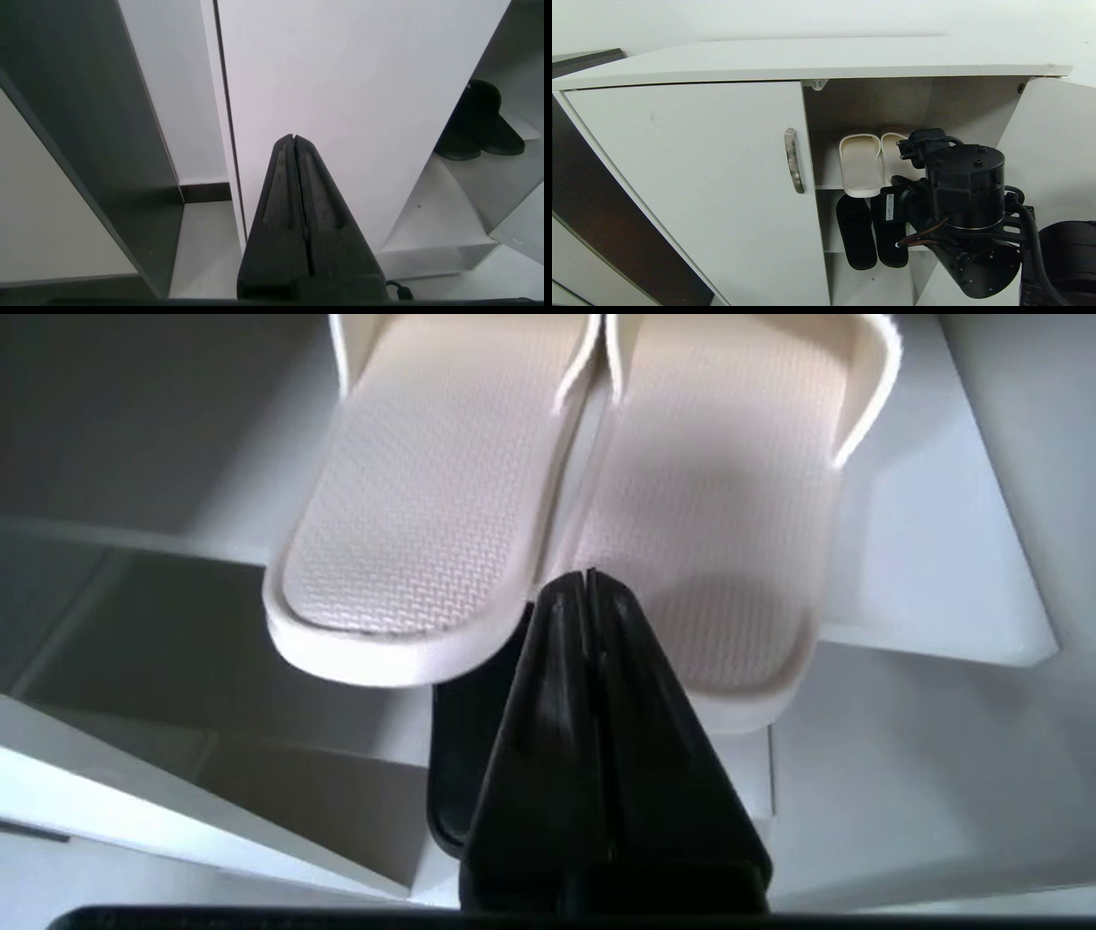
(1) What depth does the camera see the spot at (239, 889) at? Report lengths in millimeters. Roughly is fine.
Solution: 653 mm.
